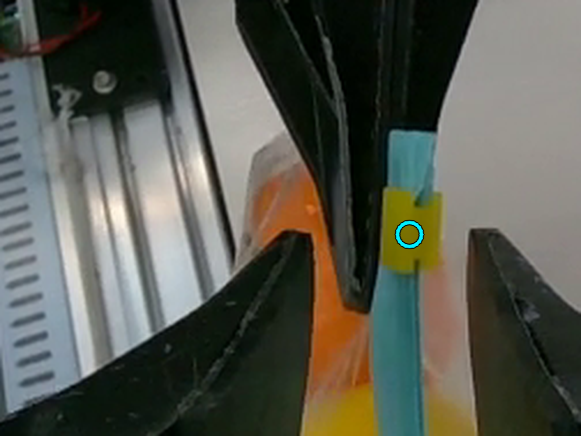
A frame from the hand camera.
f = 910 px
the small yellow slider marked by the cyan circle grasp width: 1.1 cm
